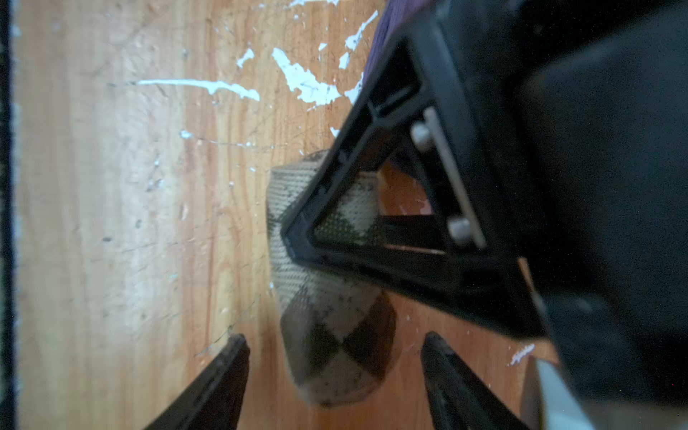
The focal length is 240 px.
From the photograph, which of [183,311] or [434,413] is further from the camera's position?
[183,311]

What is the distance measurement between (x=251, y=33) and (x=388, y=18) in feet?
0.24

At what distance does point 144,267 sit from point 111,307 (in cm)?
1.9

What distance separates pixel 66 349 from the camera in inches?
3.88

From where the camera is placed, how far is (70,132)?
0.318ft

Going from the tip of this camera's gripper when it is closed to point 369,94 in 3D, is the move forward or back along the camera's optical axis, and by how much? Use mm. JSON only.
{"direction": "back", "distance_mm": 38}

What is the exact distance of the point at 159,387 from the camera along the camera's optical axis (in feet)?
0.36

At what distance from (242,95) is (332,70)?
0.05m

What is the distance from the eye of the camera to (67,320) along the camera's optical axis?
0.323ft

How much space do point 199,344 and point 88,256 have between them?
0.192 ft

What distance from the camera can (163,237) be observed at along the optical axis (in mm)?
109

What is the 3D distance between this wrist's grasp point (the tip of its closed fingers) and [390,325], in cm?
2.6

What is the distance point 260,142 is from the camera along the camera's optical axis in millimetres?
121

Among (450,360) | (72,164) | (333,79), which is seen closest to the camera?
(450,360)

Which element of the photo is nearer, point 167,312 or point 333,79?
point 167,312

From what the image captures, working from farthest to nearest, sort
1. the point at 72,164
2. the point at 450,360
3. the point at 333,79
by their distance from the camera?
the point at 333,79 > the point at 72,164 > the point at 450,360

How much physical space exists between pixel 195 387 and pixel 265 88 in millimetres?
116

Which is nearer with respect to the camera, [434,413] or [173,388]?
[434,413]

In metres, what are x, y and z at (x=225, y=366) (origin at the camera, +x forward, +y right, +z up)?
(0.075, -0.035, -0.046)

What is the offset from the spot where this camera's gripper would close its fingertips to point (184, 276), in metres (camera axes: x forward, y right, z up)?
(0.017, -0.070, 0.021)

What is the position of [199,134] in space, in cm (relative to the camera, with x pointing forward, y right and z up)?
(11.2, -6.4, 3.2)

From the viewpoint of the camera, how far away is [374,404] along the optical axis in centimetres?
14.8

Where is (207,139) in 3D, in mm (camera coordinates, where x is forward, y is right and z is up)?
(113, -61, 30)

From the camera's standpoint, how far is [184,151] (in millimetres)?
110

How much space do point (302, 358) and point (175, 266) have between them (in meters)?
0.07

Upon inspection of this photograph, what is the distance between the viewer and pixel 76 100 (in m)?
0.10

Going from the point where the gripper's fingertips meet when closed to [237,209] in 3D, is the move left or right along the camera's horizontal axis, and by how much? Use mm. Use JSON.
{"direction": "left", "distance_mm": 48}
